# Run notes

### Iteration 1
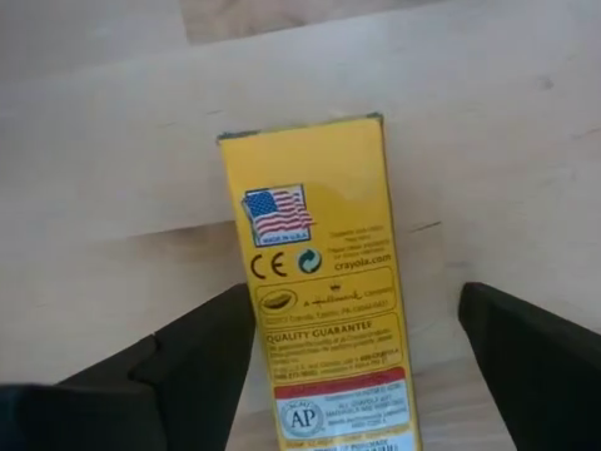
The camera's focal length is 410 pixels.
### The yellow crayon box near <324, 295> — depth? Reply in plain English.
Around 9.4 cm.

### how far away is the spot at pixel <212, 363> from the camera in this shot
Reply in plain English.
Roughly 7.6 cm from the viewpoint.


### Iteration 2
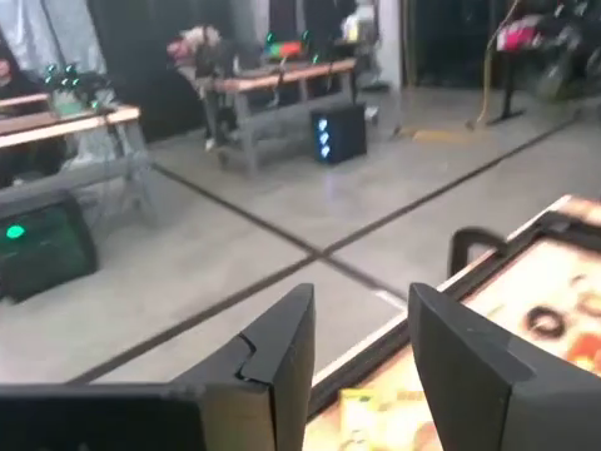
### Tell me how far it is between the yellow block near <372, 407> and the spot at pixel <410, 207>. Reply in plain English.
251.8 cm

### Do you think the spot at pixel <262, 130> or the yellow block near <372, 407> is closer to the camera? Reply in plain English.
The yellow block near <372, 407> is in front.


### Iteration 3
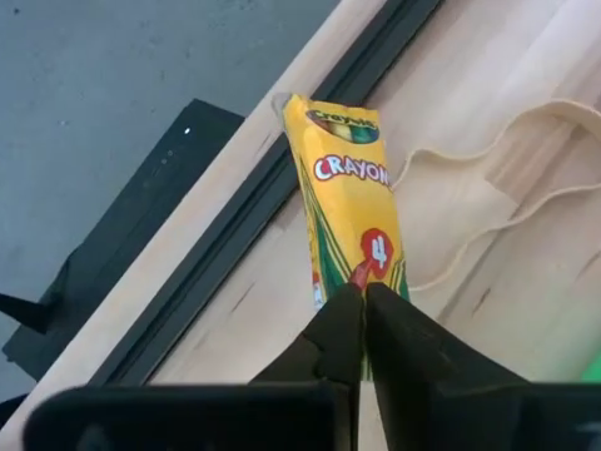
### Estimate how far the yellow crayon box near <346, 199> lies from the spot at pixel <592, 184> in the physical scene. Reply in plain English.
roughly 15.3 cm

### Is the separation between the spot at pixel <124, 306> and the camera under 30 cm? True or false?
true


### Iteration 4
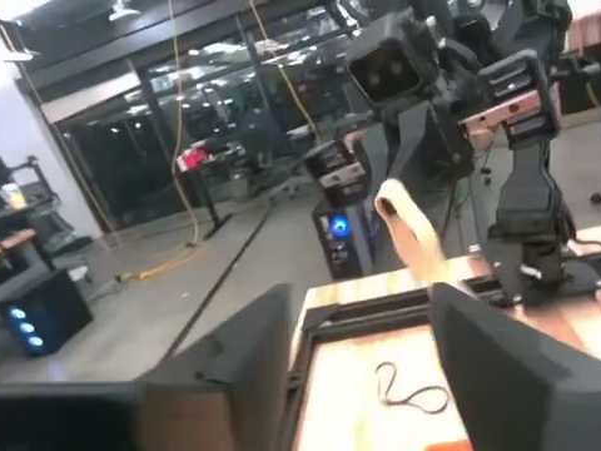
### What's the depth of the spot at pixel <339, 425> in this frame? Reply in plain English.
Roughly 47.8 cm from the viewpoint.


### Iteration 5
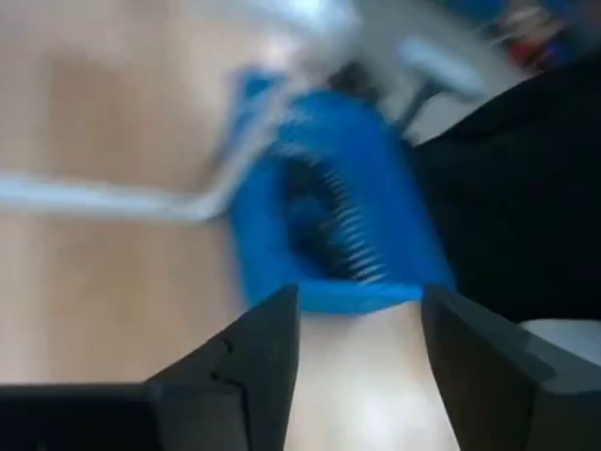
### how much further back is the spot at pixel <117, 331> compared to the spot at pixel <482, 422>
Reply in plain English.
Just about 11.3 cm.

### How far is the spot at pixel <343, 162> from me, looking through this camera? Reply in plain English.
30.9 cm.

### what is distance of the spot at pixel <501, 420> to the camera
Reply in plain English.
6.5 cm or so.

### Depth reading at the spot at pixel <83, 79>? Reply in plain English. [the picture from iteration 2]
I'd estimate 301.2 cm.


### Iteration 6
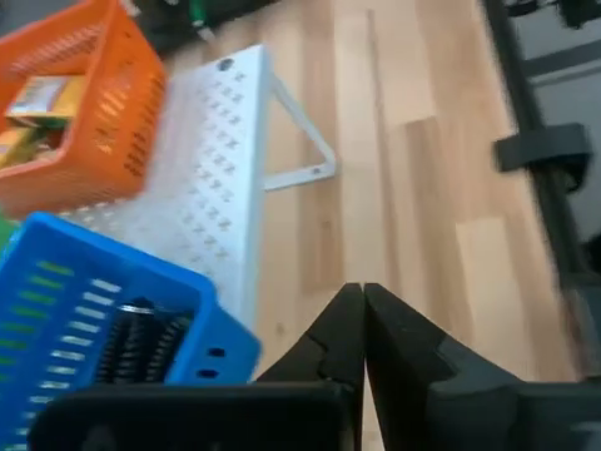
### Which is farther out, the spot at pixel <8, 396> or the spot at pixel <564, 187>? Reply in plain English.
the spot at pixel <564, 187>

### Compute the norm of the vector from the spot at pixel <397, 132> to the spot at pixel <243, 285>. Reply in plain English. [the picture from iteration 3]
They're about 11.2 cm apart.

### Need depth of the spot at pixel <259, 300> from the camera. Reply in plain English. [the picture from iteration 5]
Estimated at 21.7 cm.

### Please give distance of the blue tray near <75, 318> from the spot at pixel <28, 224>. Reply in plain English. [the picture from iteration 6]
About 4.8 cm apart.

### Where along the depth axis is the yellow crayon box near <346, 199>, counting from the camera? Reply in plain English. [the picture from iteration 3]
About 12.0 cm.

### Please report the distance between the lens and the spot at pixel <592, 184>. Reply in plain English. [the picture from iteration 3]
Its depth is about 19.3 cm.

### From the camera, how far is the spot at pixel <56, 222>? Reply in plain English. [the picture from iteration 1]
Roughly 10.1 cm from the viewpoint.

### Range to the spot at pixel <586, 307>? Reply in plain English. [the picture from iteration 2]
Somewhere near 50.6 cm.

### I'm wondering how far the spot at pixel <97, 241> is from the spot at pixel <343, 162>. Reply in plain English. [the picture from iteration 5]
About 17.8 cm.

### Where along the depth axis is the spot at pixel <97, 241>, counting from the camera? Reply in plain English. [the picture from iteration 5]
About 20.3 cm.

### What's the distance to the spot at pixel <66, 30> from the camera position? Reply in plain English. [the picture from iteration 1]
Roughly 9.3 cm from the viewpoint.

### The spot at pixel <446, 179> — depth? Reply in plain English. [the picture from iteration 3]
That's 20.3 cm.

